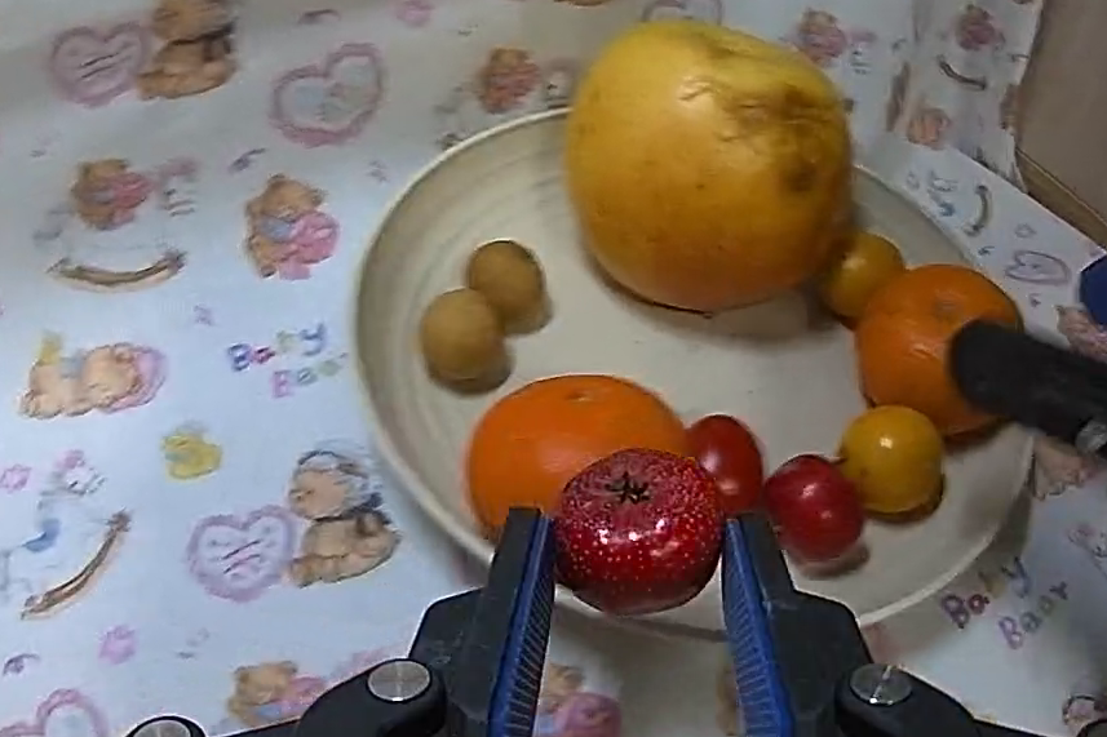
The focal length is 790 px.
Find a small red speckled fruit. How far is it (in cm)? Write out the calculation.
Pixel: (636, 523)
Edge pixels: (556, 531), (721, 531)
Size in pixels = 721 - 556 = 165 px
Actual size ≈ 2.5 cm
Depth = focal length * actual size / size in pixels = 790 * 2.5 / 165 = 12.0 cm
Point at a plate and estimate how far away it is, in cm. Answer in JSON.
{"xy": [773, 365], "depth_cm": 23.2}
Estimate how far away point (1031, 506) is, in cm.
21.3
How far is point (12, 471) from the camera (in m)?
0.170
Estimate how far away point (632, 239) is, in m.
0.211
